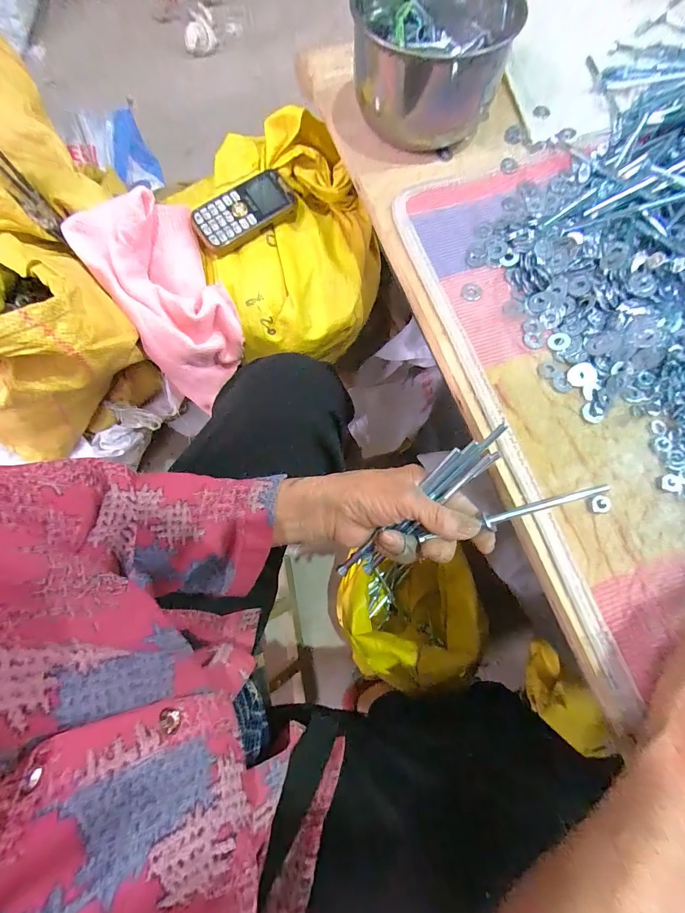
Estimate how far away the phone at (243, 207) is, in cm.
44.7
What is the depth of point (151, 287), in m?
0.402
